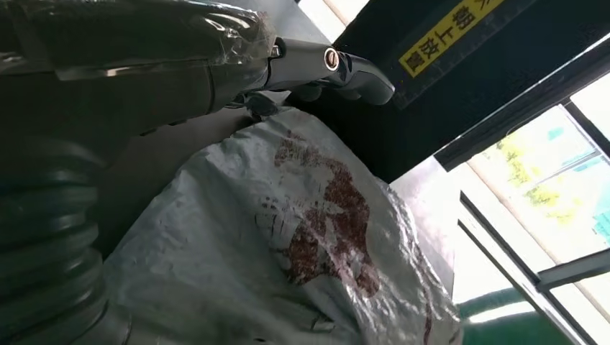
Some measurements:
distance from the surface at <370, 49> to the surface at <492, 49> (m) = 0.115
the surface at <514, 37> depth from viewpoint (m) = 0.270
the surface at <370, 49> distance from lens (m) = 0.335
camera-to-surface at <492, 49> distance (m) = 0.281
